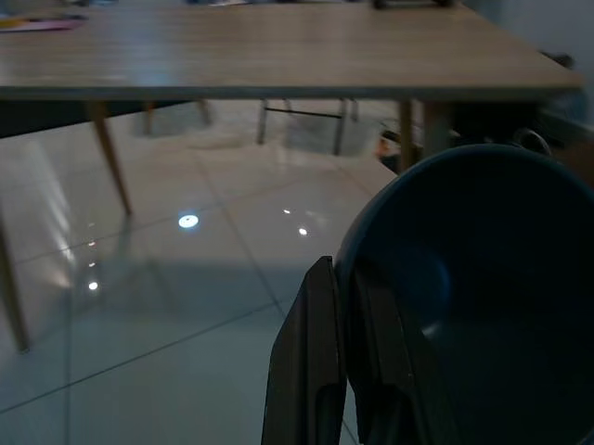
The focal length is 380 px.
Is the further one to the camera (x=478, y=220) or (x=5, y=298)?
(x=5, y=298)

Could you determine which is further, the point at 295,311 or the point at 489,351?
the point at 489,351

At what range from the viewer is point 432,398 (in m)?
0.063

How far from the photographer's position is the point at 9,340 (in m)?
0.927

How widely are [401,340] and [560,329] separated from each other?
3.24 inches

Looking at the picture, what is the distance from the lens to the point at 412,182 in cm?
11.2

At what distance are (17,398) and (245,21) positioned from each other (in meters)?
0.979

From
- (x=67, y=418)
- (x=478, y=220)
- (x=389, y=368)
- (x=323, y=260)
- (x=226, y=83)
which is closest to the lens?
(x=389, y=368)

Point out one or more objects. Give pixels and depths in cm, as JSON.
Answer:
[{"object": "dark blue bowl", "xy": [482, 298], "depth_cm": 13.4}]

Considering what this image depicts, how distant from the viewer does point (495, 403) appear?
117mm

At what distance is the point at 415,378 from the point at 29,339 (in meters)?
1.129

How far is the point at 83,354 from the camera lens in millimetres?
888

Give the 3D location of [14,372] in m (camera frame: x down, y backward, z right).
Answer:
(0.355, -0.863, -0.653)

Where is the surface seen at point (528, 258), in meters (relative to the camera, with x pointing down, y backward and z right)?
(0.014, -0.126, 0.077)

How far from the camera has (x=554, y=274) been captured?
12.2 centimetres

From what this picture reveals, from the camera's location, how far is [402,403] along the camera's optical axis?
64 millimetres

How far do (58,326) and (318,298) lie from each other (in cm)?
110.0

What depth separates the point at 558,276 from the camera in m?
0.122
